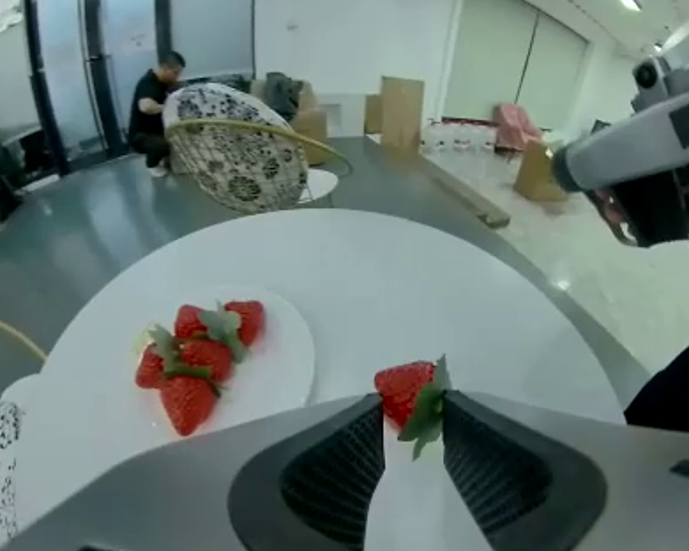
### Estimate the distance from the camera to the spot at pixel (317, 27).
roughly 7.1 feet

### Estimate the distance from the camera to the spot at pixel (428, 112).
roughly 10.2 feet

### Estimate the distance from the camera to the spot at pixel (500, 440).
roughly 0.2 feet

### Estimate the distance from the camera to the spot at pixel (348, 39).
roughly 7.6 feet

